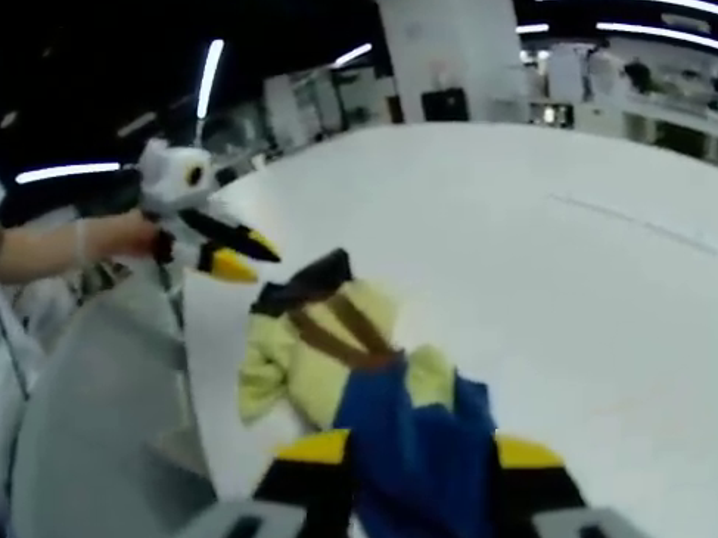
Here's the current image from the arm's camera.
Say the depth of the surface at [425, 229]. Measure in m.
0.442

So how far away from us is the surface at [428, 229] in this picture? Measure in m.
0.439

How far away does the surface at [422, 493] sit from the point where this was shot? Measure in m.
0.125

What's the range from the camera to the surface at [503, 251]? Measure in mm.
341

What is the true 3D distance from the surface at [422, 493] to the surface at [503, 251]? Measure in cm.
29.3

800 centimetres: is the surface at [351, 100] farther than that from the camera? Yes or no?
No.

